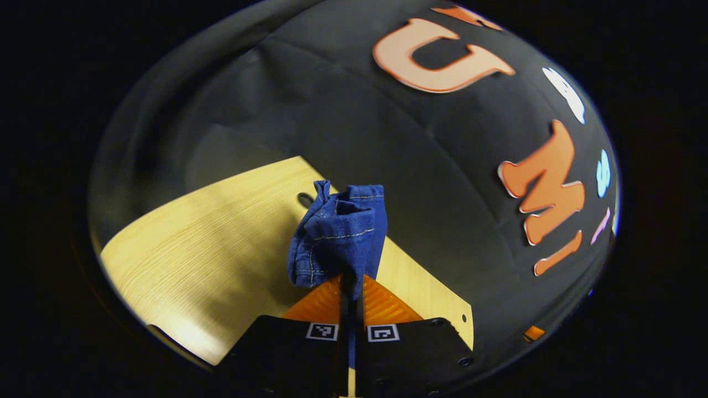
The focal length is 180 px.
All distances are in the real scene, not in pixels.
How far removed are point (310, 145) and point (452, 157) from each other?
1.192 ft

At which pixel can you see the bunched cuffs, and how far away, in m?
(340, 232), 0.114 m

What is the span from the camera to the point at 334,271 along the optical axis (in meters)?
0.13

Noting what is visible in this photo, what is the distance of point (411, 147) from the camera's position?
0.38m

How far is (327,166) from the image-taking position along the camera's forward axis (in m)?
0.48

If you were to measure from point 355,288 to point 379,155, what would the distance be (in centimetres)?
37.7

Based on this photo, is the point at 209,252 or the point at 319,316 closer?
the point at 319,316

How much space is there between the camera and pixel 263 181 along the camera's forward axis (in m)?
0.36

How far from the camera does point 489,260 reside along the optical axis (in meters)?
0.45

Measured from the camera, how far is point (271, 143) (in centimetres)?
44.3

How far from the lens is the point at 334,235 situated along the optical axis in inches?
4.50

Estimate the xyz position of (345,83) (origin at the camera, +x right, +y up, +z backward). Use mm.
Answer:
(-18, 305, -313)

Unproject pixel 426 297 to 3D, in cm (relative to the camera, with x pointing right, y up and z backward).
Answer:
(22.9, -34.1, -44.8)

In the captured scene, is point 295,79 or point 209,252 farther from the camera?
point 295,79

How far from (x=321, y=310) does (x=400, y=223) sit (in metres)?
0.47

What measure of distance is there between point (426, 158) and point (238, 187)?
1.396 feet

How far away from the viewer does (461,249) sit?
1.586 feet

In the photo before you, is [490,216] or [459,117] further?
[490,216]

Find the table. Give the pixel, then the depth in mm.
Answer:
(210,242), 193 mm
